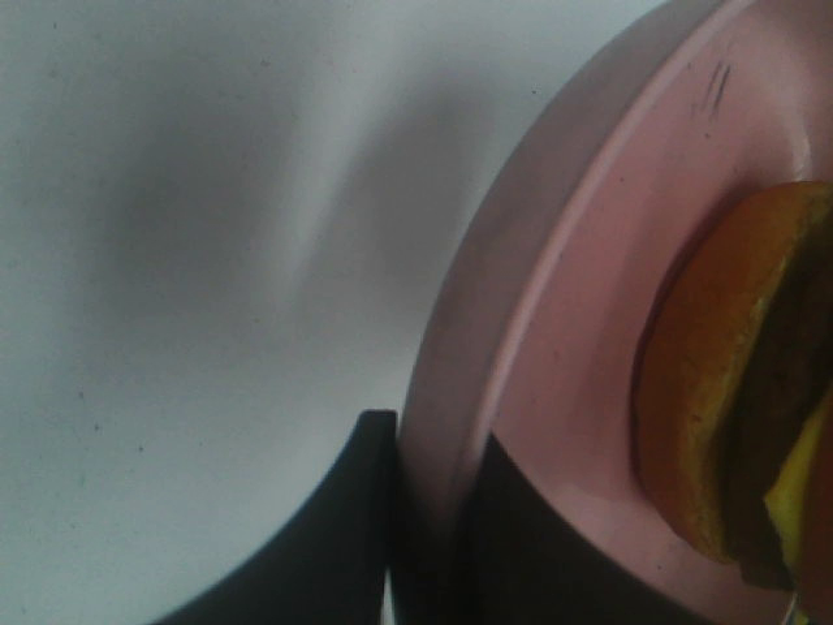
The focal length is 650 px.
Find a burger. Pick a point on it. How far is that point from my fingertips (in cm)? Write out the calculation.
Where the fingertips would meet: at (417, 455), depth ≈ 12.0 cm
Burger: at (710, 391), depth ≈ 14.6 cm
Ahead = object depth − fingertip depth = 14.6 − 12.0 = 2.6 cm
Right of the fingertips ≈ 6.5 cm
Down from the fingertips ≈ -0.8 cm
Straight-line distance = √(ahead² + right² + down²) = √(2.6² + 6.5² + (-0.8)²) = 7.0 cm
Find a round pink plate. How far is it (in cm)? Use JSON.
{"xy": [585, 261], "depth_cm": 14.2}
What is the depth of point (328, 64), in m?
0.217
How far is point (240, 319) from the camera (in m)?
0.209
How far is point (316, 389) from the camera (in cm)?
23.3
